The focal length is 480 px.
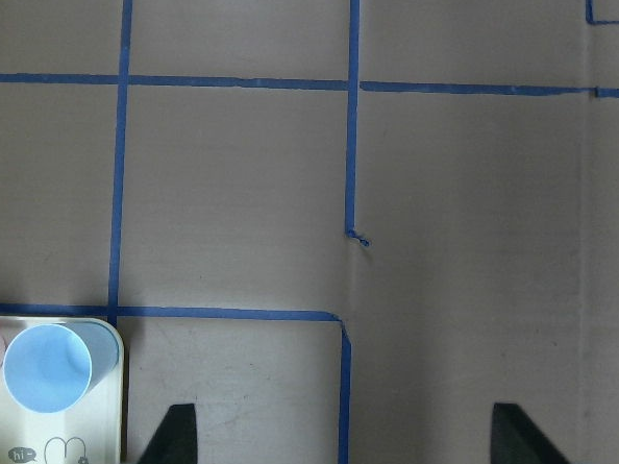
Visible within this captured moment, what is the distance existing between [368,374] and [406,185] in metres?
0.197

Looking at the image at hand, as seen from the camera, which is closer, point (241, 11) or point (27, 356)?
point (27, 356)

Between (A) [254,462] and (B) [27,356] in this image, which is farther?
(A) [254,462]

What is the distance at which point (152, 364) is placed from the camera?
1.604 feet

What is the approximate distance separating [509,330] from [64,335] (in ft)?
1.460

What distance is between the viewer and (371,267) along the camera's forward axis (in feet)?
1.618

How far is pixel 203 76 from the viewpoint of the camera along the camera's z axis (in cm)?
50.6

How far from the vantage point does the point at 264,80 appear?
50.5 centimetres

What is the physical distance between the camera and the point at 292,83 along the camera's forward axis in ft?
1.656

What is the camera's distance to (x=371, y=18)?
1.672ft

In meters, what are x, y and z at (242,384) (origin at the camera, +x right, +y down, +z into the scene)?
(-0.068, 0.154, 0.486)

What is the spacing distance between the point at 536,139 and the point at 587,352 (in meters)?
0.225

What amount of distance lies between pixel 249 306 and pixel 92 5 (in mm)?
356

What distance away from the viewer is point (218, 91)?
19.88 inches

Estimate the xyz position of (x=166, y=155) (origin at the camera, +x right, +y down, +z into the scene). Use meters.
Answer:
(-0.148, -0.079, 0.501)

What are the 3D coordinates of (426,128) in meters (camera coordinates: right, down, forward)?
(0.121, -0.107, 0.502)

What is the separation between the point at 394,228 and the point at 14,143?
403 millimetres

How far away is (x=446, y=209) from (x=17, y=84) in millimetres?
465

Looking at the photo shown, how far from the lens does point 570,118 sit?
50.3 cm

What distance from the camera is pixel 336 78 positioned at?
1.659 ft

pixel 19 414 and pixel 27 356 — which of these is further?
pixel 19 414
